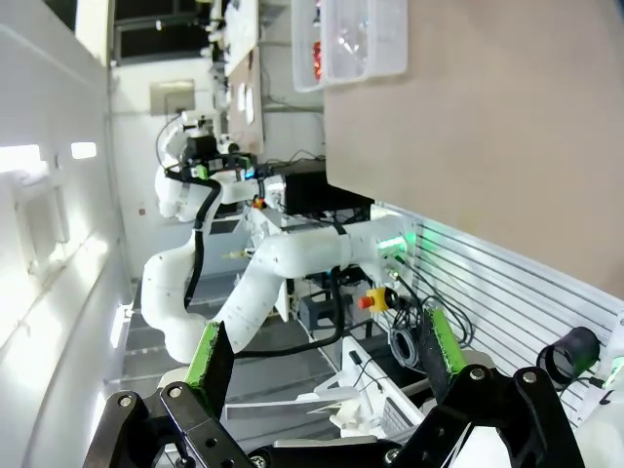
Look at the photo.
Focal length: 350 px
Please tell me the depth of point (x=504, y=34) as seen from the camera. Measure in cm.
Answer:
39.5
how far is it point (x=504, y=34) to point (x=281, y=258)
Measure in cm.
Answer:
67.9
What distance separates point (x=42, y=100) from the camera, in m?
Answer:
2.789
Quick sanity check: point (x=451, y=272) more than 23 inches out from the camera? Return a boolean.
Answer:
true
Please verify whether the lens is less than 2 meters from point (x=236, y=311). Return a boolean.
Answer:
true
